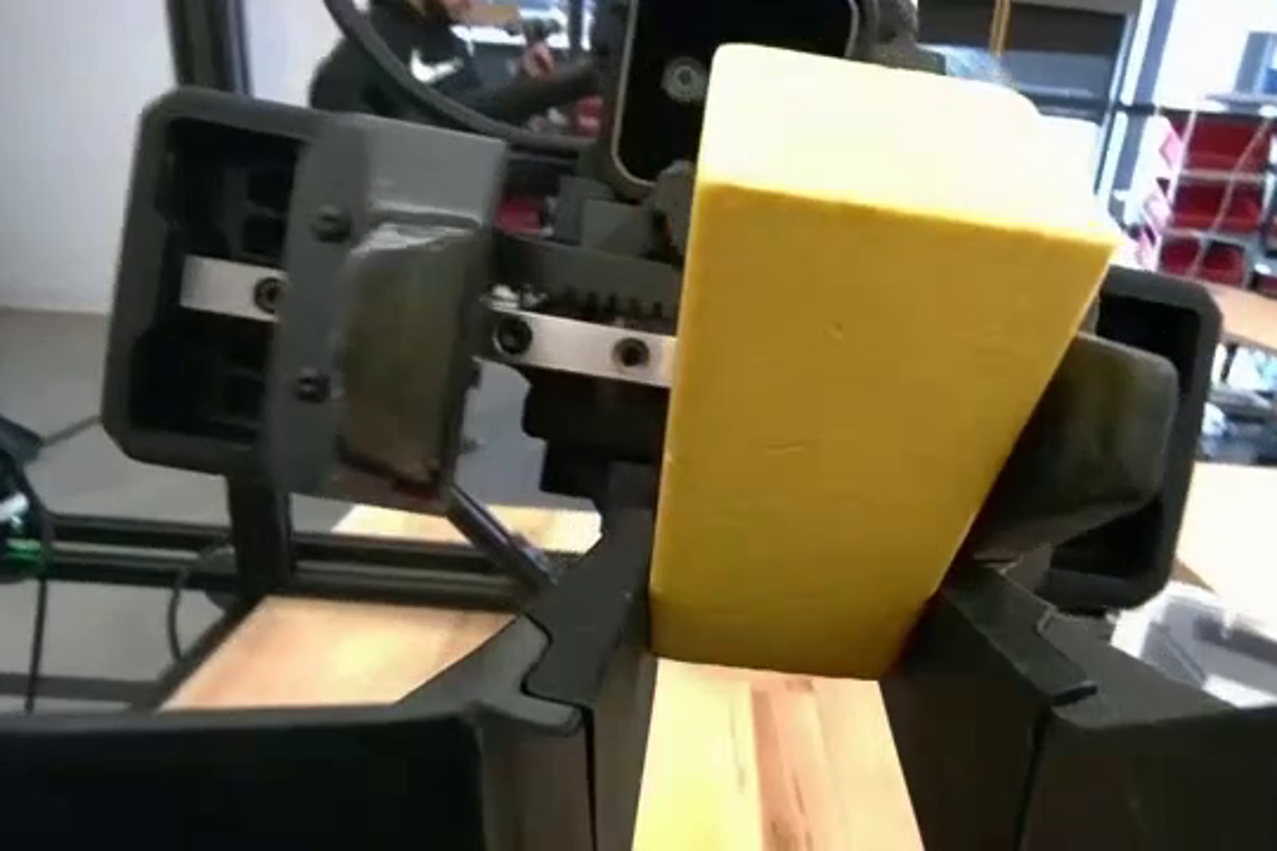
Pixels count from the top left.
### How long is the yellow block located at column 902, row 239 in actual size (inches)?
2.6 inches

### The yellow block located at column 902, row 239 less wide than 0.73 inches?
no

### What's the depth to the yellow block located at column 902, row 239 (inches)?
2.3 inches

